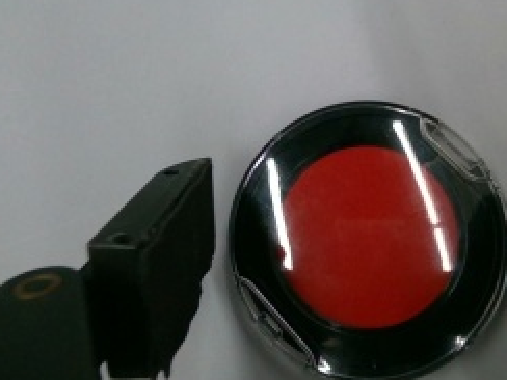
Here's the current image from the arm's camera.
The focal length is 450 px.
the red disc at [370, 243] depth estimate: 10.0 centimeters
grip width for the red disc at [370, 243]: 3.7 centimeters
